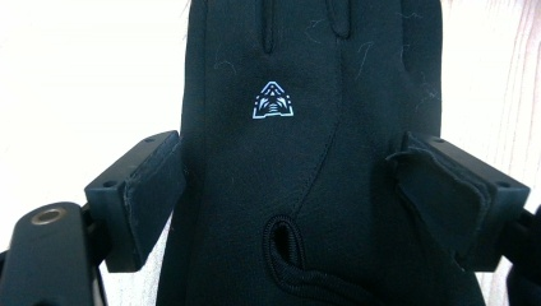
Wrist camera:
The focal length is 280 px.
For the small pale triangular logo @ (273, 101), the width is 0.5 inches.
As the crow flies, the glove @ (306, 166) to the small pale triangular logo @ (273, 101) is 1.1 inches.
